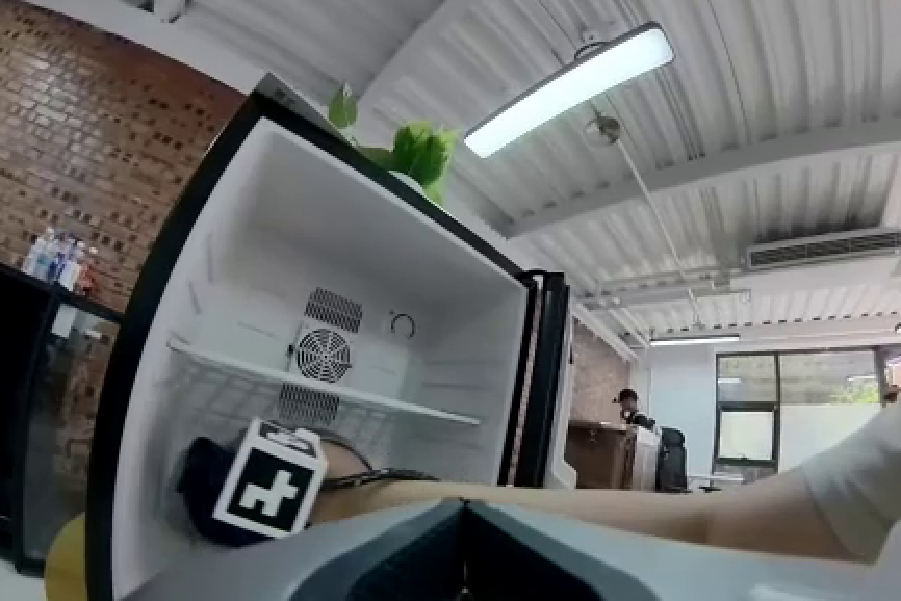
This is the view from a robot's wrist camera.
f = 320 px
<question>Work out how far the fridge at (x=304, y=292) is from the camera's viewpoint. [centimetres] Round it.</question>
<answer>42 cm</answer>
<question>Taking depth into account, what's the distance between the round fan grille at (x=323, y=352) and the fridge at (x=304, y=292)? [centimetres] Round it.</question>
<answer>9 cm</answer>
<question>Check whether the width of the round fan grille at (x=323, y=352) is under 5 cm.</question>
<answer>nope</answer>
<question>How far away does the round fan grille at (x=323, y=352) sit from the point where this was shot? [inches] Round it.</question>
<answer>17 in</answer>
